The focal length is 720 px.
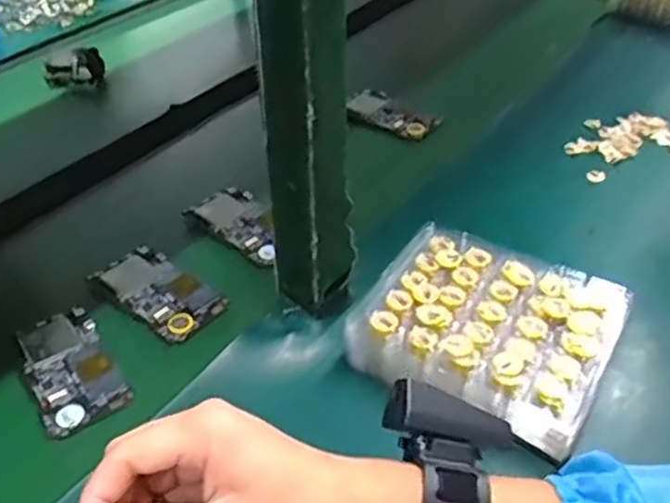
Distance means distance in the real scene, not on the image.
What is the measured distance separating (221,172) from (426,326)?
45.0cm

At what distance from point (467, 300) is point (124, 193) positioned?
52.4 cm

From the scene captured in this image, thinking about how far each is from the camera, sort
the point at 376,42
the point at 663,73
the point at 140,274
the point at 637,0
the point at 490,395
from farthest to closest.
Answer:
the point at 376,42 → the point at 663,73 → the point at 637,0 → the point at 140,274 → the point at 490,395

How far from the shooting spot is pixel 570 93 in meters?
1.305

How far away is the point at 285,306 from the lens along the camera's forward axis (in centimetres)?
58.6

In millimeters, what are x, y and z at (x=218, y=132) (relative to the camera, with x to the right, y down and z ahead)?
(-144, -146, 882)

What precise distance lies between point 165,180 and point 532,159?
45.4 cm

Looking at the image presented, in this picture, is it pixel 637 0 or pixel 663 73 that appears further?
pixel 663 73

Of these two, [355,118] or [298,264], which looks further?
[355,118]

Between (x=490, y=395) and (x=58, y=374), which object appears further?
(x=58, y=374)

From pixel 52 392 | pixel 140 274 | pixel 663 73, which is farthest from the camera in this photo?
pixel 663 73

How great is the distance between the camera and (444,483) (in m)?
0.367

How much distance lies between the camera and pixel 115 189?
90.6 centimetres

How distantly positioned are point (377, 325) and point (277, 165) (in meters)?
0.137

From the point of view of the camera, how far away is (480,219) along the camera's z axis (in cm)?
72.4

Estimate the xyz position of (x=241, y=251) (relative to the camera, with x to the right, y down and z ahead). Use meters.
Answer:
(-0.088, 0.000, 0.673)

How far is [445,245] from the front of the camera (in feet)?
1.940

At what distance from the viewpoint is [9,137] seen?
91.5 centimetres

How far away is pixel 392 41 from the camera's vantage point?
142.3cm

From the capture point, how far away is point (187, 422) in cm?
35.3

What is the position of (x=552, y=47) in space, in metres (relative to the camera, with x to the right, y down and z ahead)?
(0.381, -0.358, 1.267)

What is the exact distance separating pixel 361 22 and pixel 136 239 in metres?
0.711

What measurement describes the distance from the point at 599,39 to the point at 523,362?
33.91 inches
